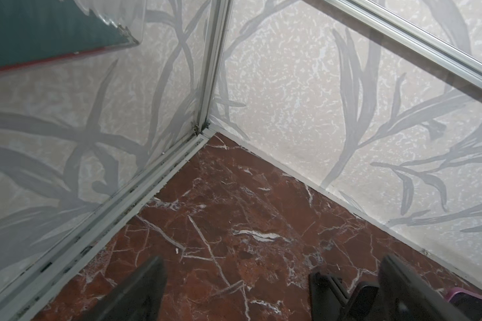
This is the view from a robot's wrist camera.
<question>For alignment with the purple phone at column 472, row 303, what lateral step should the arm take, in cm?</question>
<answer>Right: 30.6 centimetres</answer>
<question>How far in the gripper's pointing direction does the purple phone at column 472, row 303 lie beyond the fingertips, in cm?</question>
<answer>13.3 centimetres</answer>
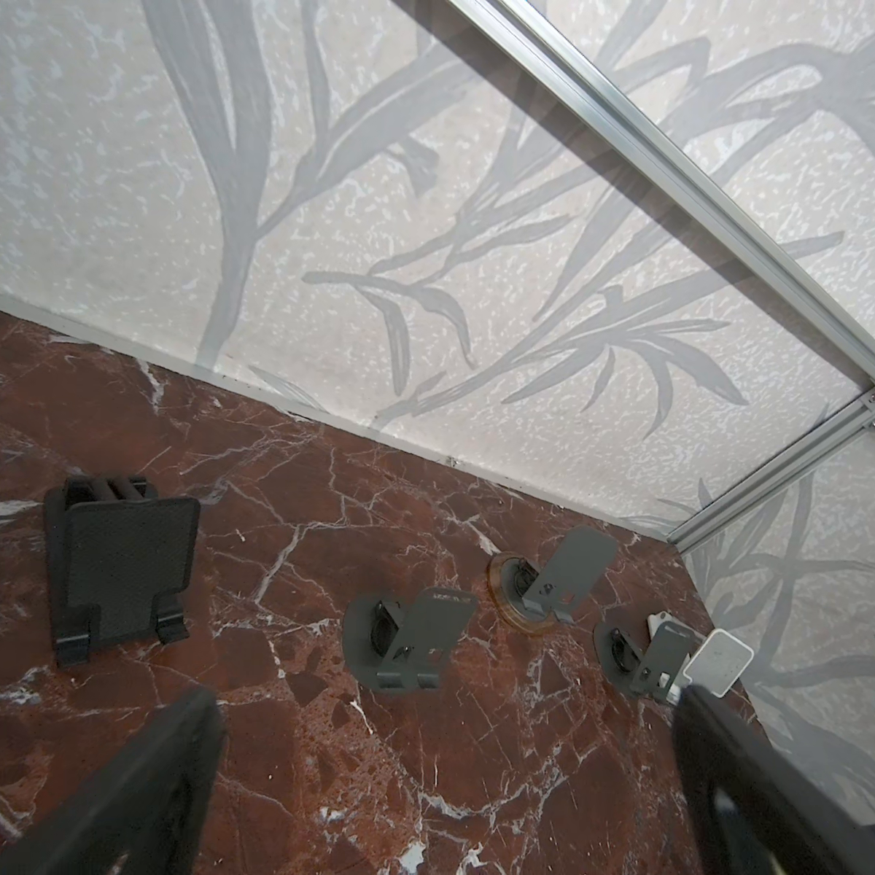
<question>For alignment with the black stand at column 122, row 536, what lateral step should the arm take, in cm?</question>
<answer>Left: 18.7 centimetres</answer>
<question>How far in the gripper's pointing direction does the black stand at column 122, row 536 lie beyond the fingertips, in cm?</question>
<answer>17.2 centimetres</answer>
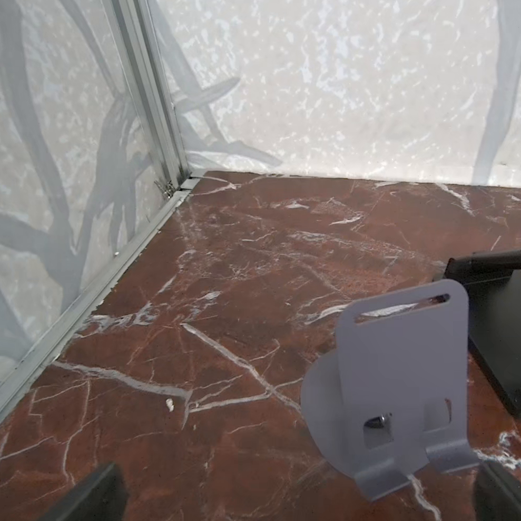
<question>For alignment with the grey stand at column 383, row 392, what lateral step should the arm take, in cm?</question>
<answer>Right: 3.8 centimetres</answer>
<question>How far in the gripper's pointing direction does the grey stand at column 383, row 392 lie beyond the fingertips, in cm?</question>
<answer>5.5 centimetres</answer>
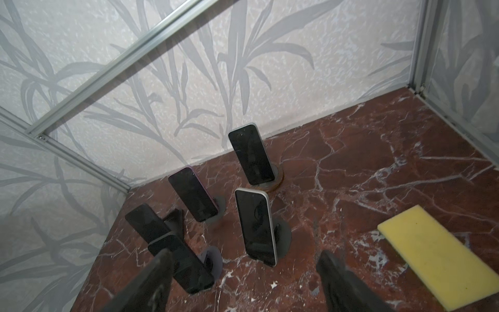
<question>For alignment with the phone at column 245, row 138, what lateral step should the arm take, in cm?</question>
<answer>Right: 0.9 centimetres</answer>
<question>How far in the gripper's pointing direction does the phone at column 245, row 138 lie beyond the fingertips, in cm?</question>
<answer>31.5 centimetres</answer>
